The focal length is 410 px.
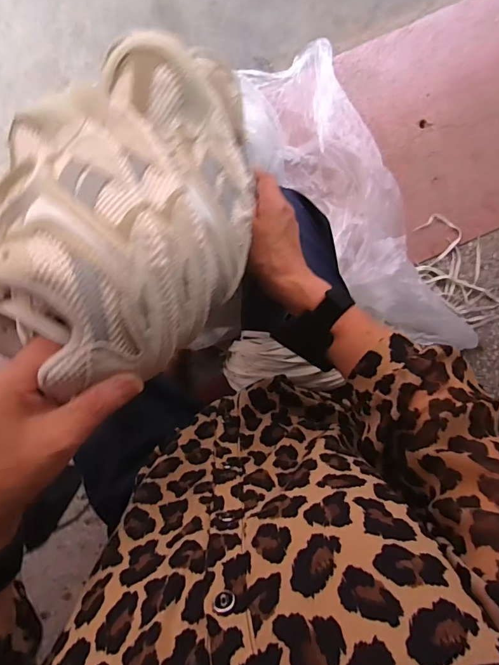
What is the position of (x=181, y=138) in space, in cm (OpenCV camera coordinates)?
(-4.9, -14.1, 30.5)

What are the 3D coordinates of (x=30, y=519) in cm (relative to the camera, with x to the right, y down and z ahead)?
(-15.1, 12.9, 28.2)

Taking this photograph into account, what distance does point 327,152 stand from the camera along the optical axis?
878 millimetres

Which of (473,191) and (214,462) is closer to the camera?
(214,462)

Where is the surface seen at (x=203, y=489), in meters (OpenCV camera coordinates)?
(-0.038, 0.129, 0.336)

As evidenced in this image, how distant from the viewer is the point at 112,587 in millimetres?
253

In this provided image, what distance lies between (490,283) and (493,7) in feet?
2.05

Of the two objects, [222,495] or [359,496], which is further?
[222,495]

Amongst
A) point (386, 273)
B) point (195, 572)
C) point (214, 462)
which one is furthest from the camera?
point (386, 273)

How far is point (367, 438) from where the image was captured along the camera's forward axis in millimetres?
346

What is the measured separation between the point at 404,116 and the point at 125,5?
67.6 cm

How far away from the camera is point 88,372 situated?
9.09 inches

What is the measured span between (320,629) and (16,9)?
4.295 feet

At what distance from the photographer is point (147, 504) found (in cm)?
32.8

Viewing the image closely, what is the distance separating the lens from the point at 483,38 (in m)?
0.94

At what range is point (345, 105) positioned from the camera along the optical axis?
888 mm

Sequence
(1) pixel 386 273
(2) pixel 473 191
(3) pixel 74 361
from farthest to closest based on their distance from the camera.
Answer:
(2) pixel 473 191 > (1) pixel 386 273 > (3) pixel 74 361

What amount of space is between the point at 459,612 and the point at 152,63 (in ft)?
1.23

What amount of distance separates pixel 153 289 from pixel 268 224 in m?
0.16

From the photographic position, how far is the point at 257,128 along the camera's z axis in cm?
80.1

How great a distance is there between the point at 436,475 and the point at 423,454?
0.02 meters

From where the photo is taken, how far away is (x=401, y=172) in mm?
939

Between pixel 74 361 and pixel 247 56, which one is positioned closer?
pixel 74 361
